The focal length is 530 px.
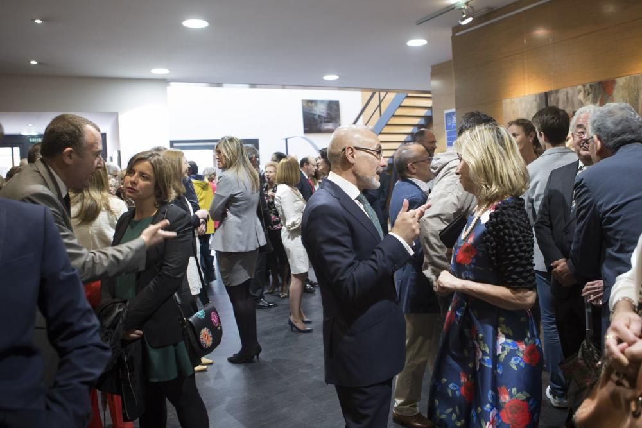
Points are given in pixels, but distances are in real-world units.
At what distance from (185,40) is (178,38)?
12cm

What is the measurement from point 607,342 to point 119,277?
2.00m

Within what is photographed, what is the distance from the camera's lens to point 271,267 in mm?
6730

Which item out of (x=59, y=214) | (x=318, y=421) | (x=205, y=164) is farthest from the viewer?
(x=205, y=164)

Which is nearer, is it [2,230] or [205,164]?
[2,230]

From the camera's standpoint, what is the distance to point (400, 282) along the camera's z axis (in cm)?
329

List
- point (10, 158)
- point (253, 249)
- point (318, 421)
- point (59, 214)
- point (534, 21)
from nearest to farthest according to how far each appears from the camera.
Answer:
point (59, 214) < point (318, 421) < point (253, 249) < point (534, 21) < point (10, 158)

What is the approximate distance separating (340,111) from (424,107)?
4.93m

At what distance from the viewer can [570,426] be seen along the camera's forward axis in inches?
104

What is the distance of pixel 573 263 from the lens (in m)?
2.53

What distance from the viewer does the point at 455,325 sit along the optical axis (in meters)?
2.12

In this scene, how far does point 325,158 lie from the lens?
6.22m

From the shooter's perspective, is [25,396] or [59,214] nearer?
[25,396]

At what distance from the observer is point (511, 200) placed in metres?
2.03

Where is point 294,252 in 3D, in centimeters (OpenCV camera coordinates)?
(-26, 38, 521)

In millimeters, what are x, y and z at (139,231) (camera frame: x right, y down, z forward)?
(-841, 80, 2477)

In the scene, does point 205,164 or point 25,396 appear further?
point 205,164

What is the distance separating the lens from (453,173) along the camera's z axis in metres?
2.81

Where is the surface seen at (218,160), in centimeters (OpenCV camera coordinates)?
(-84, -44, 439)

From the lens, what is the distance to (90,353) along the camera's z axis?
1194mm

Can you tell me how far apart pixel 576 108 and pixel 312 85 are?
6374mm

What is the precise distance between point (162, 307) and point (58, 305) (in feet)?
3.94

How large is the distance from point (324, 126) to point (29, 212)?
55.0 ft
